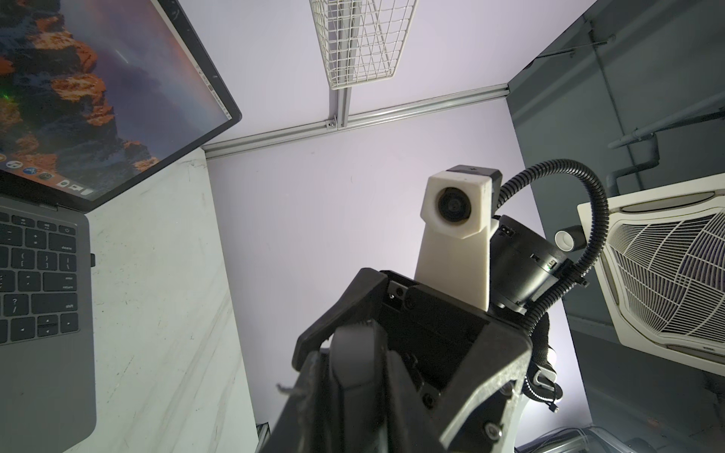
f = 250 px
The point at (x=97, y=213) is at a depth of 31.7cm.
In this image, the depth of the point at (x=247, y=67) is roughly 48.9cm.
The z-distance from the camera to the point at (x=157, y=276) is 39.8cm.
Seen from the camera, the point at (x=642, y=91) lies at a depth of 191.6cm.
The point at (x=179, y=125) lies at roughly 27.7cm from the camera.
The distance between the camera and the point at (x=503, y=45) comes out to 62.8cm.
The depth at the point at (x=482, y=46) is 60.7cm.
